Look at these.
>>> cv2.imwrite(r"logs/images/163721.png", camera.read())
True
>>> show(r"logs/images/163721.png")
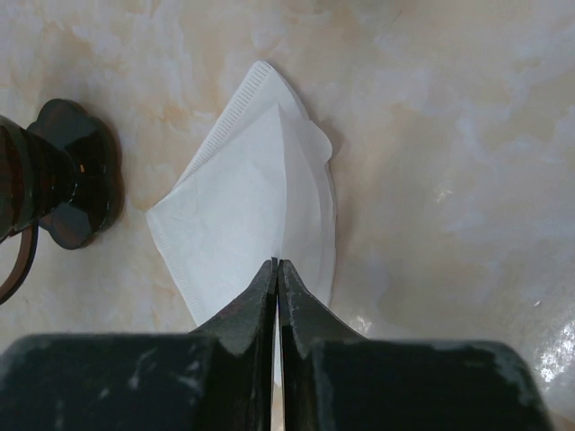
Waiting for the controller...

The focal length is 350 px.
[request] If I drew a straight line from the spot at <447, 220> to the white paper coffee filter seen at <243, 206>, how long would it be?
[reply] 9 cm
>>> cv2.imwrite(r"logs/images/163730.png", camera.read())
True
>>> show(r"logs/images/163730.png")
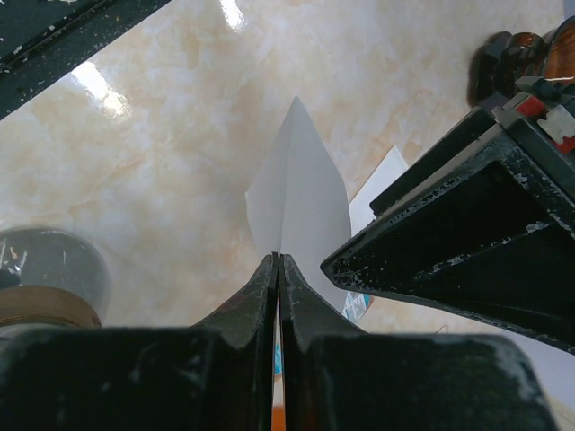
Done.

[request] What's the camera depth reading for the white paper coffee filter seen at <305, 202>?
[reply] 16 cm
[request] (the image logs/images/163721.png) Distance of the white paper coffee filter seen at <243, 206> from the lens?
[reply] 17 cm
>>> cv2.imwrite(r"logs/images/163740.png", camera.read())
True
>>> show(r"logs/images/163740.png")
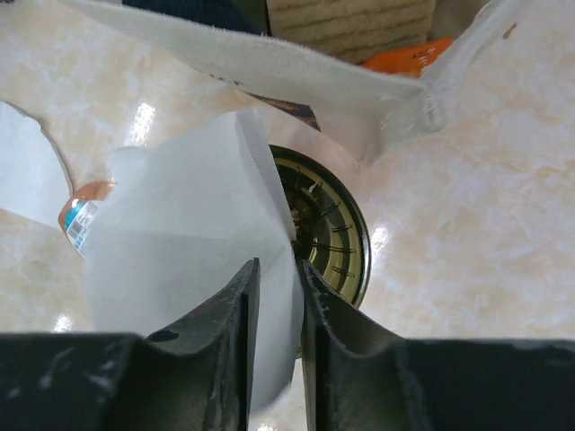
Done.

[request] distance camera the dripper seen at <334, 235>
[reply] 17 cm
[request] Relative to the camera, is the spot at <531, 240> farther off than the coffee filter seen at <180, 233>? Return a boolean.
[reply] true
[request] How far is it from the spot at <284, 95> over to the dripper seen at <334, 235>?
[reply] 7 cm
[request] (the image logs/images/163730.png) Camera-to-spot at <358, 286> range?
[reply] 14 cm
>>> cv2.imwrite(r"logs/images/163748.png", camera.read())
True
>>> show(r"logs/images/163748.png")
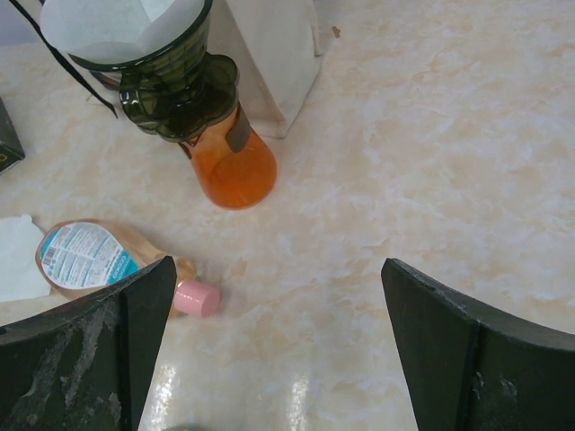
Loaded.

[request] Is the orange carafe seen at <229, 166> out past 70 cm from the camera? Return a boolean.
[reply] false
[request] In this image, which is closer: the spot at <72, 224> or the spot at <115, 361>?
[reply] the spot at <115, 361>
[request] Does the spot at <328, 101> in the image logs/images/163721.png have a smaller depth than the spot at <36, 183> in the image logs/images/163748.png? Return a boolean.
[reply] true
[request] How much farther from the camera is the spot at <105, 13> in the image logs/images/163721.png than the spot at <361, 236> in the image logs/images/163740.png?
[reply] 5 cm
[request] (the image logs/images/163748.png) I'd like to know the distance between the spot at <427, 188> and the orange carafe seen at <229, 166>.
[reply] 20 cm
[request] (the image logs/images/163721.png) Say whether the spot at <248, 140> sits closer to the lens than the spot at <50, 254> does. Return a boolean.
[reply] true
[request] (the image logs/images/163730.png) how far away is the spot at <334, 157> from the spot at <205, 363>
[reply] 32 cm
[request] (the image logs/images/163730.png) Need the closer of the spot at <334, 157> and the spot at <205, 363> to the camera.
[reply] the spot at <205, 363>
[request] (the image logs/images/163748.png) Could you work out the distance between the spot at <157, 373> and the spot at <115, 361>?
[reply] 27 cm
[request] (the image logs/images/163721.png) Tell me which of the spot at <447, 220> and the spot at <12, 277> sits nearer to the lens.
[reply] the spot at <447, 220>
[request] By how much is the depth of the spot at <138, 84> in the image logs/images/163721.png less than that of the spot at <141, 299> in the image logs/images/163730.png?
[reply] 7 cm
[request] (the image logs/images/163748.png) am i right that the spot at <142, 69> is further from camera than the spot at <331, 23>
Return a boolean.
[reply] false
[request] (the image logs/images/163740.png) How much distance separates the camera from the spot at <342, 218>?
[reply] 16 cm
